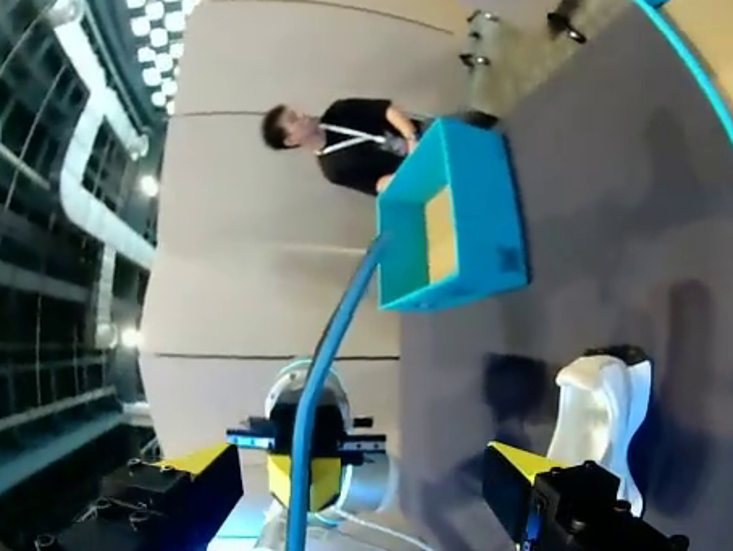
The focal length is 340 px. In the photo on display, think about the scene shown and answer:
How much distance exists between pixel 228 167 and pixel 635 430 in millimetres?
2054

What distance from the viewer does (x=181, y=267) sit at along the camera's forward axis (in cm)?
171.5

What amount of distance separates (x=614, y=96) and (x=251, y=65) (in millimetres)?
1989

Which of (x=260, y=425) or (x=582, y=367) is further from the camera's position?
(x=582, y=367)

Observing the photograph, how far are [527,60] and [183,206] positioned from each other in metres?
2.104

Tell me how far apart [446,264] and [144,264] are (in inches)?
230.71

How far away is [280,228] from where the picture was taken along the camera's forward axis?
1929 mm

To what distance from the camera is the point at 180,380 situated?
152.7cm

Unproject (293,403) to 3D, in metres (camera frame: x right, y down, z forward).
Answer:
(-0.065, 0.111, 0.280)

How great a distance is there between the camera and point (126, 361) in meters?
4.906

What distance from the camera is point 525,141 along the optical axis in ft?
1.746

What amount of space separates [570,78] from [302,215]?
169.4cm

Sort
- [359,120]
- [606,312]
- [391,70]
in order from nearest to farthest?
[606,312] → [359,120] → [391,70]

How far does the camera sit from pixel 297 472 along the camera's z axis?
0.141 metres

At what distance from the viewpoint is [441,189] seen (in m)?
0.814

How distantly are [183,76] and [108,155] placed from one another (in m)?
4.512

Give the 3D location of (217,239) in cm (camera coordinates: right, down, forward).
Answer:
(-85.7, -22.6, 183.3)

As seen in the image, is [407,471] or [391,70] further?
[391,70]

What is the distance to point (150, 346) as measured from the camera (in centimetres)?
147.4

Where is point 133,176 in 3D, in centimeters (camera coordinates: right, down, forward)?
(-417.9, -195.9, 495.9)

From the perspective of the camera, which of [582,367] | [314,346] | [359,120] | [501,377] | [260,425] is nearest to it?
[260,425]

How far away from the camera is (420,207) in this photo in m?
0.910

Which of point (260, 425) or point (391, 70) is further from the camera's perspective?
point (391, 70)
